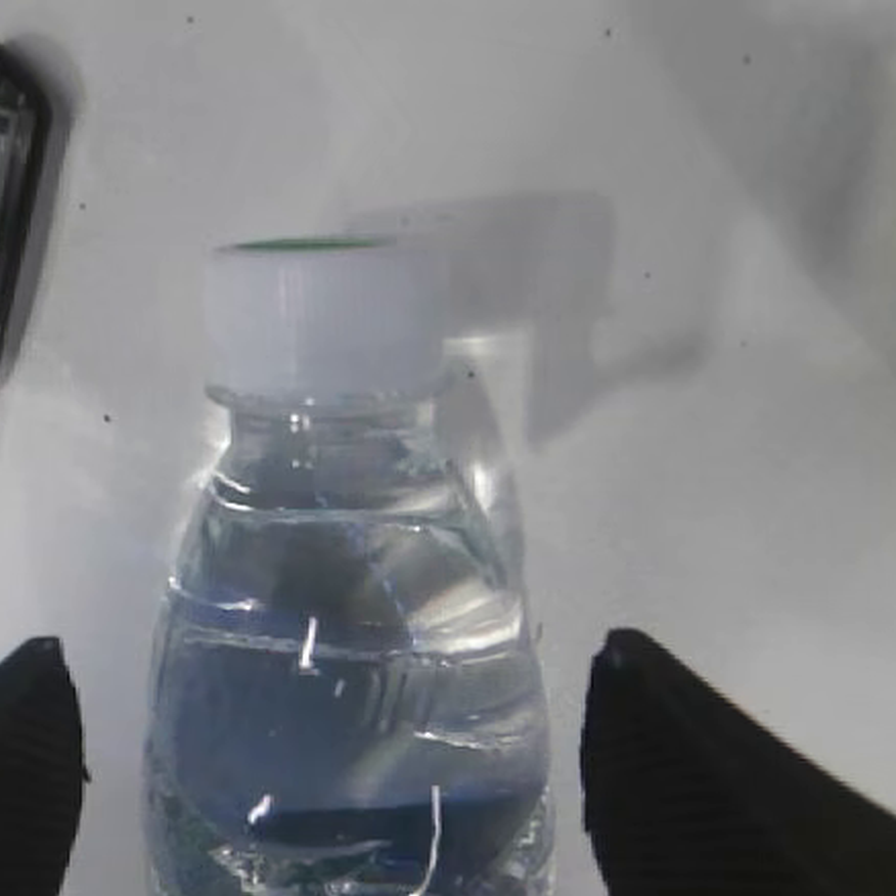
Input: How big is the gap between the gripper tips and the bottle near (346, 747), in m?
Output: 0.045
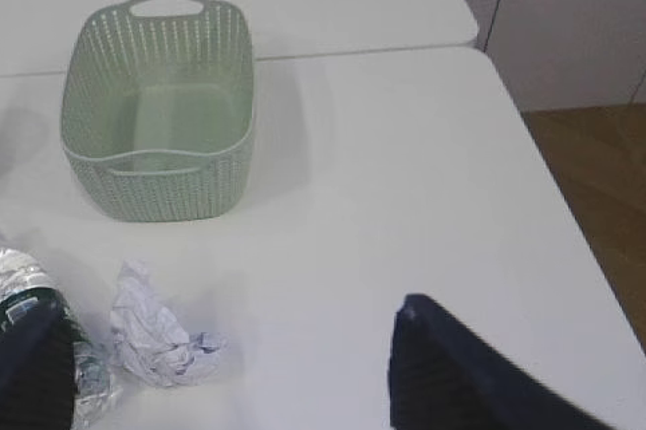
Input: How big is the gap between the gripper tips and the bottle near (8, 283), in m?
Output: 0.368
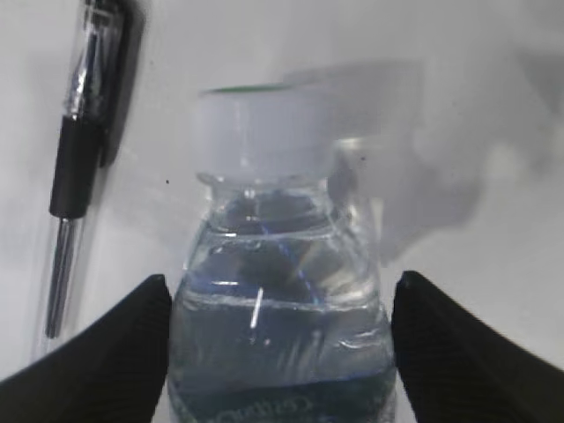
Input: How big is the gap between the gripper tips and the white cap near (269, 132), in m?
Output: 0.045
